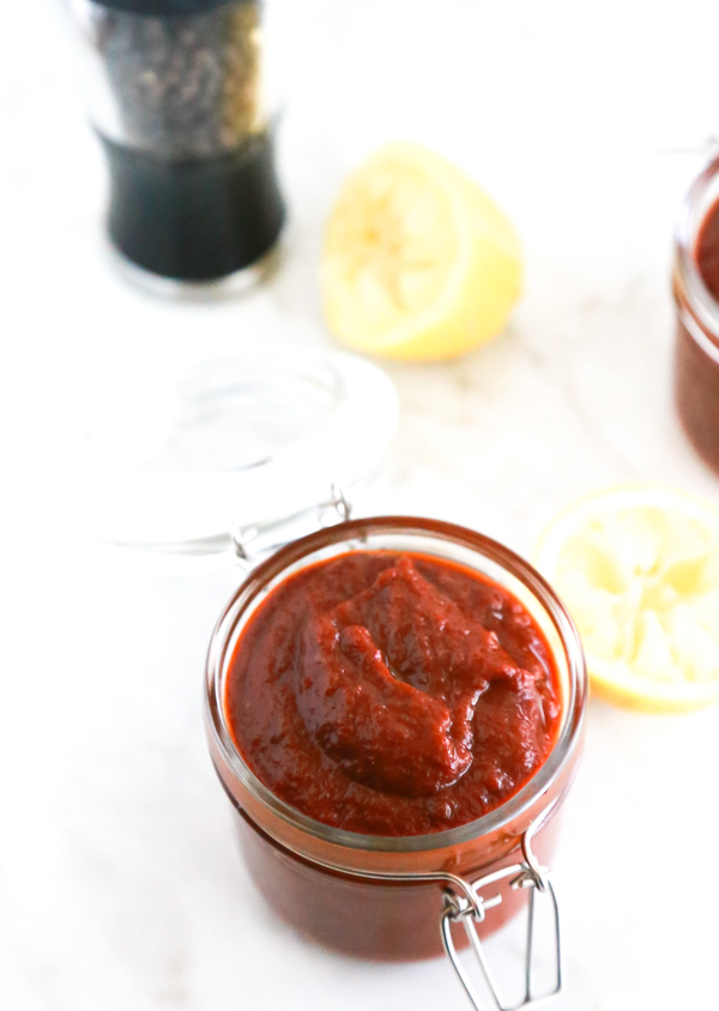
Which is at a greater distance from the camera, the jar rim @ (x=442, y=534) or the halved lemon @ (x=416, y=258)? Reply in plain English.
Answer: the halved lemon
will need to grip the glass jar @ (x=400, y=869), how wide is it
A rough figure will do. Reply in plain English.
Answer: Best guess: 100 mm.
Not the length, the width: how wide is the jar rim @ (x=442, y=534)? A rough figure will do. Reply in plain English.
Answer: It measures about 88 mm.
